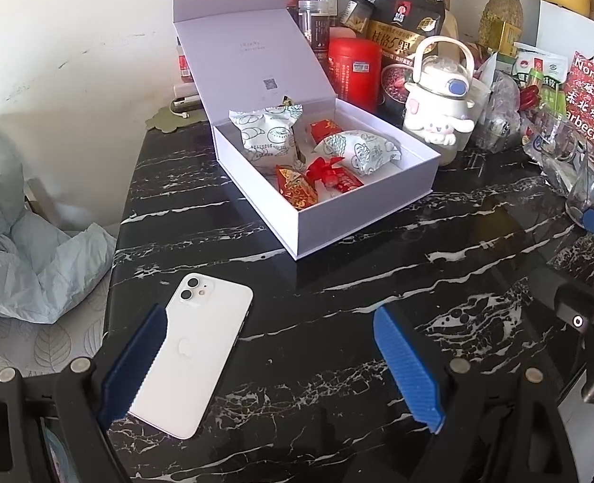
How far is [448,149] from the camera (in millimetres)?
372

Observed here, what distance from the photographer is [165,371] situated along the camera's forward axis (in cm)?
19.6

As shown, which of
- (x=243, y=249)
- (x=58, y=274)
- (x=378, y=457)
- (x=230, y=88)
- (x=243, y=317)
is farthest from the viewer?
(x=58, y=274)

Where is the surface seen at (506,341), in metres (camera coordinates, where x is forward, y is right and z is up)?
(0.217, 0.205, -0.100)

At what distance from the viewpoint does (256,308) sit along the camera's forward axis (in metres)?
0.250

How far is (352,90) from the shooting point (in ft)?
1.541

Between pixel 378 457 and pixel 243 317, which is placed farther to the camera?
pixel 243 317

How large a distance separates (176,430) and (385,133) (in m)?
0.434

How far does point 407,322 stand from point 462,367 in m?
0.029

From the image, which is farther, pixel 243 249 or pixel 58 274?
pixel 58 274

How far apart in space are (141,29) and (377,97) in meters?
0.528

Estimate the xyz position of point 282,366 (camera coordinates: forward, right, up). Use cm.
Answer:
(21.4, -1.0, -9.8)

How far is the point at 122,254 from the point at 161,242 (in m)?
0.049

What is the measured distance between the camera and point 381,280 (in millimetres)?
272

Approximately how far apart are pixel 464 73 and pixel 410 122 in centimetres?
11.7

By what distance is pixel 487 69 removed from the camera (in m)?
0.379

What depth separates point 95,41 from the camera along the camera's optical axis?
41.3 cm

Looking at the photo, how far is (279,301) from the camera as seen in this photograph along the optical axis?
25.5 centimetres

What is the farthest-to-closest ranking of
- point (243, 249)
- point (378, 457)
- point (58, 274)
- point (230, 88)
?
point (58, 274), point (230, 88), point (243, 249), point (378, 457)

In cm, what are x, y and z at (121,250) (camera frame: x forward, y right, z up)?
(28.9, -19.9, -1.3)

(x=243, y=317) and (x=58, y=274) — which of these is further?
(x=58, y=274)

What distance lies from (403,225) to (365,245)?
60mm

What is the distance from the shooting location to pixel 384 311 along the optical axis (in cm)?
10.7
